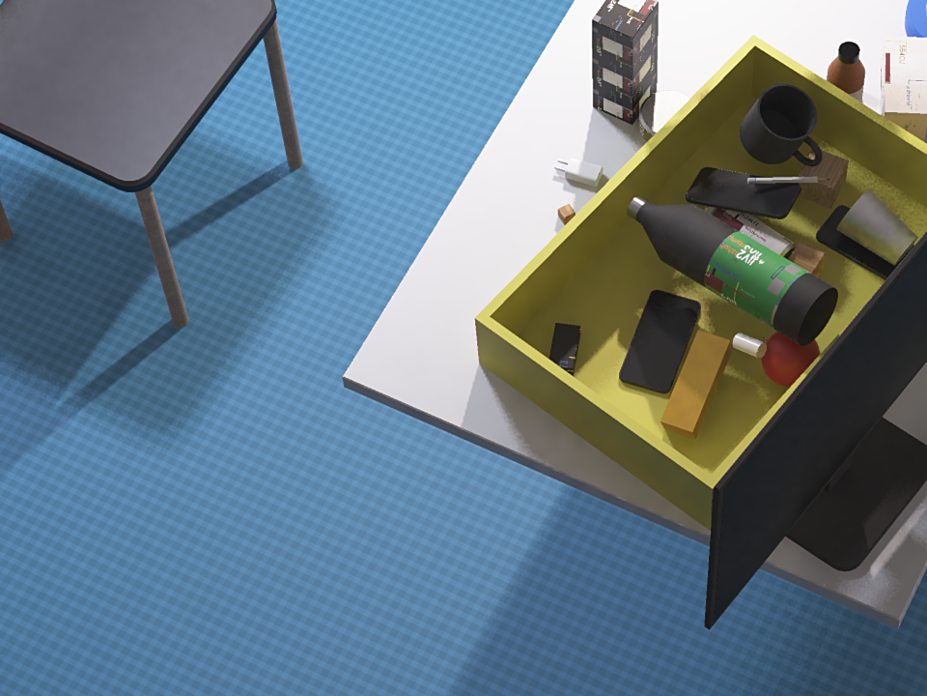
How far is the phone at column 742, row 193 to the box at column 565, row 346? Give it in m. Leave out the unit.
0.33
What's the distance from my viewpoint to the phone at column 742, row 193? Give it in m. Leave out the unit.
3.56
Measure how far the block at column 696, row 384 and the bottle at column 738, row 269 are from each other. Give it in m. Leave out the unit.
0.16
